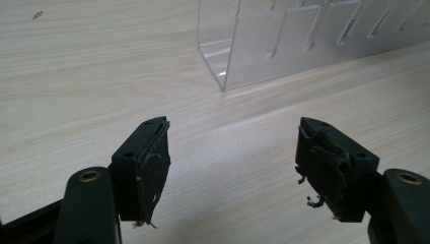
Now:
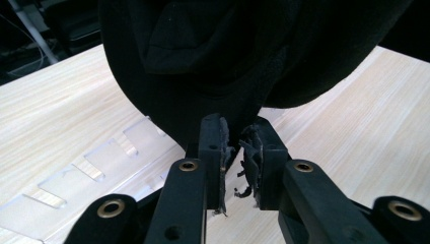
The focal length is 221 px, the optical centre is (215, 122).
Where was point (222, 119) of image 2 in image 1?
on the gripper
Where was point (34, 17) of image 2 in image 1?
out of view
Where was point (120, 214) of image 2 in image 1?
on the gripper
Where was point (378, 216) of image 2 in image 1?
on the gripper
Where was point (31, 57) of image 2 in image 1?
out of view
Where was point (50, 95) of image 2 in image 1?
out of view
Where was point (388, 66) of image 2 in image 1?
out of view
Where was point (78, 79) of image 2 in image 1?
out of view
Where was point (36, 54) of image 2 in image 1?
out of view
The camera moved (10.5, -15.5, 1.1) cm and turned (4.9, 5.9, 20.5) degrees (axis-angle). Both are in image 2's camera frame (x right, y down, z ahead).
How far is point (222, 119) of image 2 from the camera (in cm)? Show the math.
Same point in image 1: it moves with the camera, so can't triangulate
Estimated depth: about 10.8 cm
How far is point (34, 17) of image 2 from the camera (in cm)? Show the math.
Same point in image 1: out of view, so can't triangulate
Estimated depth: about 120.8 cm
